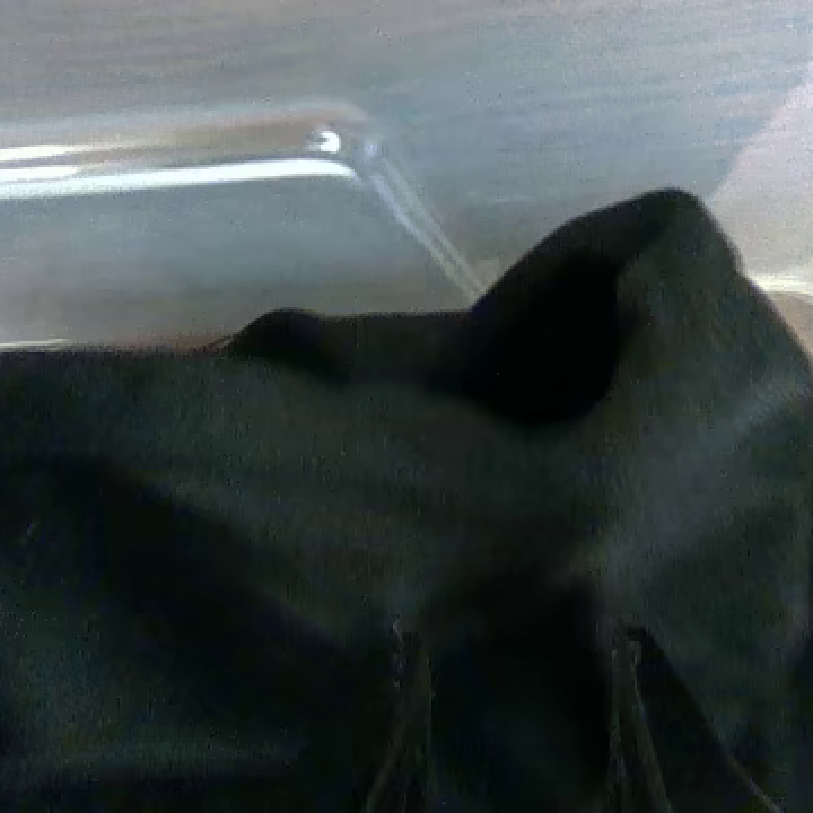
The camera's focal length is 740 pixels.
**Question:** Figure out the distance from the fingertips to the black garment at pixel 373,563. Use centimetres. Leave out the unit.
**Answer:** 4.6

